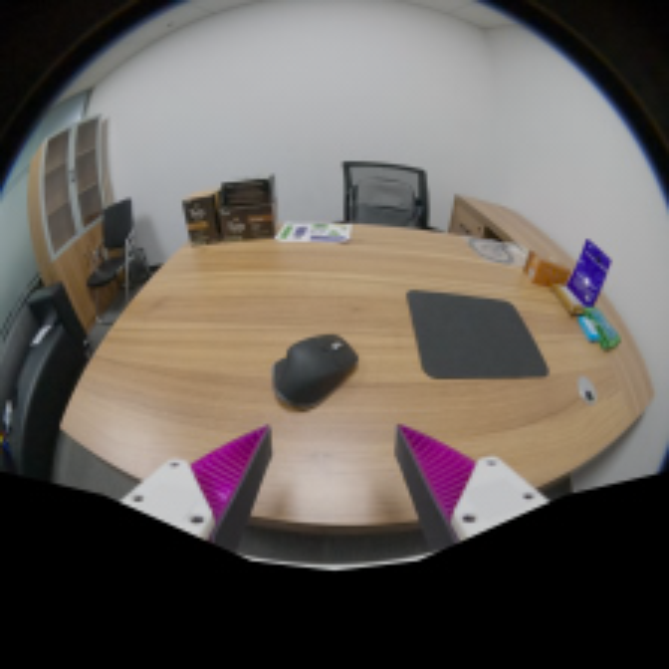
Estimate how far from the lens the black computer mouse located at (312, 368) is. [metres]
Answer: Depth: 0.295 metres.
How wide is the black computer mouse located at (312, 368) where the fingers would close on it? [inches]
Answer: roughly 2.8 inches
